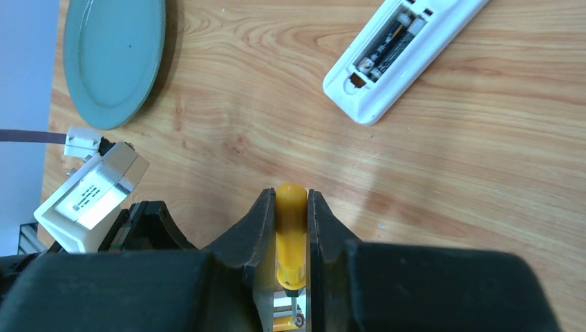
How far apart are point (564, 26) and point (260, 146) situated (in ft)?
0.695

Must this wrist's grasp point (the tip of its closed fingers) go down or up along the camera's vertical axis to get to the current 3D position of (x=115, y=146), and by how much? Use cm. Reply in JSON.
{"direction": "up", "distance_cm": 2.9}

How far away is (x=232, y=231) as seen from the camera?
95mm

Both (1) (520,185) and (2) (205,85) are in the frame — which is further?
(2) (205,85)

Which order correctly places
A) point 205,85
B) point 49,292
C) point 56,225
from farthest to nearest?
1. point 205,85
2. point 56,225
3. point 49,292

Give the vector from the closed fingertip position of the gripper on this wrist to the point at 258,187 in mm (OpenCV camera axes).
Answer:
(-22, 2, 118)

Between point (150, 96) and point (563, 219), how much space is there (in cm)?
37.9

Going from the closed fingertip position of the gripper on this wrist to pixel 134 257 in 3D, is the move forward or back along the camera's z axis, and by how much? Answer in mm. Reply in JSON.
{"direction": "back", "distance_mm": 114}

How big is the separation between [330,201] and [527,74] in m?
0.146

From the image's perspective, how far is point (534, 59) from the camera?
0.165 meters

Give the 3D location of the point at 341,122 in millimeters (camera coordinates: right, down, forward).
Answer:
(39, -32, 225)

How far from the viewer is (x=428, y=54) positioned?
179 millimetres

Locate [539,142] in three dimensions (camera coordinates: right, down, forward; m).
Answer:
(0.140, -0.013, 0.165)

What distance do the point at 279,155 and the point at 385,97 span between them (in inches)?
3.98

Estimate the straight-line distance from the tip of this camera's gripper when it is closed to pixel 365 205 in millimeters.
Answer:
92

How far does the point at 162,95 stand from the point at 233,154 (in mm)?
127

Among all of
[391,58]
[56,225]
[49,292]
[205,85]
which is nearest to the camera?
[49,292]

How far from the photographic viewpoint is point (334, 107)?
0.228 metres

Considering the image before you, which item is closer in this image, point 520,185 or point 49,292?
point 49,292

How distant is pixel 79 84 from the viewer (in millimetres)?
399

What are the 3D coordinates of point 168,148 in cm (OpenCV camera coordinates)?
(-13.6, -1.8, 33.1)

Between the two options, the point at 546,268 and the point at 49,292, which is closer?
the point at 49,292

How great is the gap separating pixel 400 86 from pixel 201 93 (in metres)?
0.199

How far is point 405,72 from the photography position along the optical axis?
18.5cm

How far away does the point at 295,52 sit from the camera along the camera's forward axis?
0.244 metres

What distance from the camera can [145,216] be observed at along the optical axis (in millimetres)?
219

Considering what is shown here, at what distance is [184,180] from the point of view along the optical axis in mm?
317
